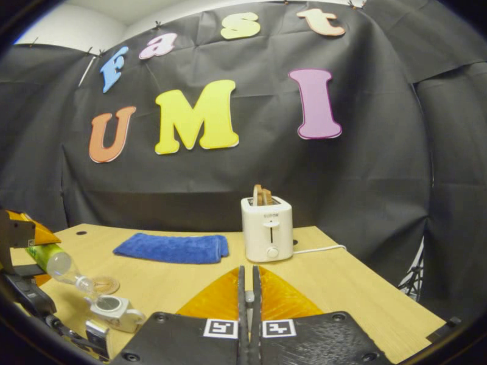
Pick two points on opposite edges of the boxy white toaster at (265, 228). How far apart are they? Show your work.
Actual size ≈ 12.9 cm
Edges: (242, 230), (292, 226)
Apparent size = √((292 - 242)² + (230 - 226)²) = 50 px
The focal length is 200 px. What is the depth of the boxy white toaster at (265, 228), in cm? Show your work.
Distance from the camera = focal length · actual size / apparent size = 200 · 12.9 / 50 = 51.6 cm
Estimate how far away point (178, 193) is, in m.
0.776
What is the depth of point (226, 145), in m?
0.726
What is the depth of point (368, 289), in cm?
30.0
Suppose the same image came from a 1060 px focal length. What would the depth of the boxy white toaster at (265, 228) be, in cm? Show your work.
Distance from the camera = focal length · actual size / apparent size = 1060 · 12.9 / 50 = 273.5 cm
